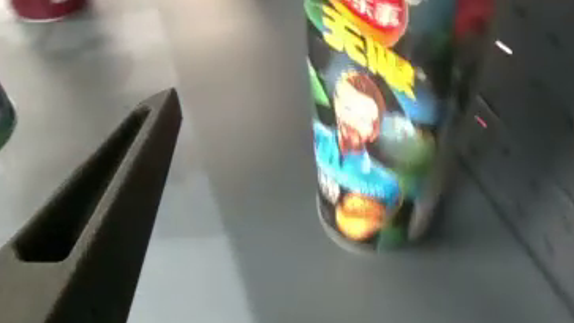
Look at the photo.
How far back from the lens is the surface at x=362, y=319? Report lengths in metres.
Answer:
About 0.281 m.
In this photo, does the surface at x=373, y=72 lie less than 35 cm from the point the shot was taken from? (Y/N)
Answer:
Y.
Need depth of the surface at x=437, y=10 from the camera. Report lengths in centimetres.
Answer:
About 17.6 cm.
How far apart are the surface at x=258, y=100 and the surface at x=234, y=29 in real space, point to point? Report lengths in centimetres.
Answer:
About 8.4 cm.
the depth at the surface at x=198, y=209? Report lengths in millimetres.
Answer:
About 331 mm.
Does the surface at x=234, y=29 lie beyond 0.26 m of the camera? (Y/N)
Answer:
Y.
